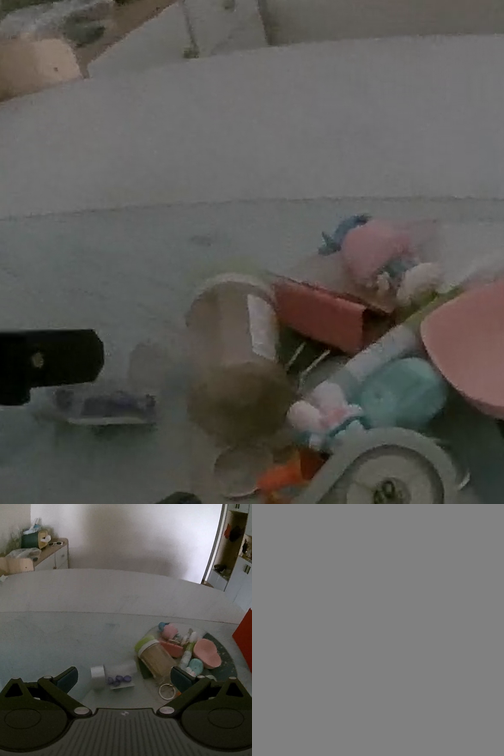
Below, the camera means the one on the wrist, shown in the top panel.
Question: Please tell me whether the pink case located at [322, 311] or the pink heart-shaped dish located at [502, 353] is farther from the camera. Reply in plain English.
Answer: My answer is the pink case.

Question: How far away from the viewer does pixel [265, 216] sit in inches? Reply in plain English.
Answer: The camera is 16.3 in from pixel [265, 216].

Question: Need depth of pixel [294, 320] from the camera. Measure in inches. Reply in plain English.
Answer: It's about 12.2 in away.

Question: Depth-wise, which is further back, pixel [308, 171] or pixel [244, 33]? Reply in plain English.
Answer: Pixel [244, 33] lies farther out.

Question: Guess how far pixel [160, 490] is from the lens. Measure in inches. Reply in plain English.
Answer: I'd say 10.5 in.

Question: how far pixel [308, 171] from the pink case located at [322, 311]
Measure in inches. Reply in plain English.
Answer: Looks like 6.9 in.

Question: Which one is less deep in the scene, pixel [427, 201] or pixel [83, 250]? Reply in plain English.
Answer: Pixel [427, 201], by the look of it.

